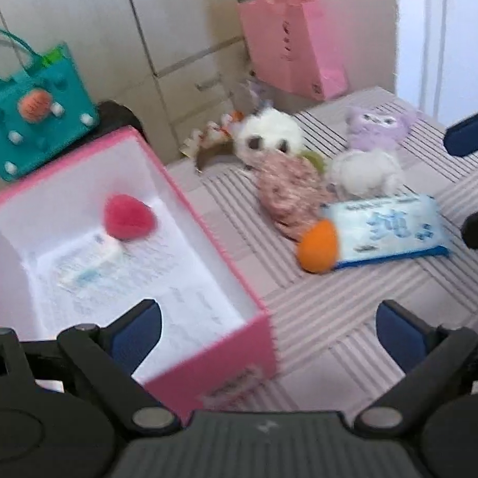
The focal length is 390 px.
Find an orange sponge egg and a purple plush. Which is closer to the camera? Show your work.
Orange sponge egg: at (317, 251), depth ≈ 36.6 cm
Purple plush: at (372, 129), depth ≈ 48.4 cm
Comparison: 36.6 < 48.4
Closer: orange sponge egg
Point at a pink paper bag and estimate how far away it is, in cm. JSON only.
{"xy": [294, 53], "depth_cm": 93.8}
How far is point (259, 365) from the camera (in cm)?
27.3
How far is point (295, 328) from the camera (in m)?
0.34
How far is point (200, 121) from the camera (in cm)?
133.3
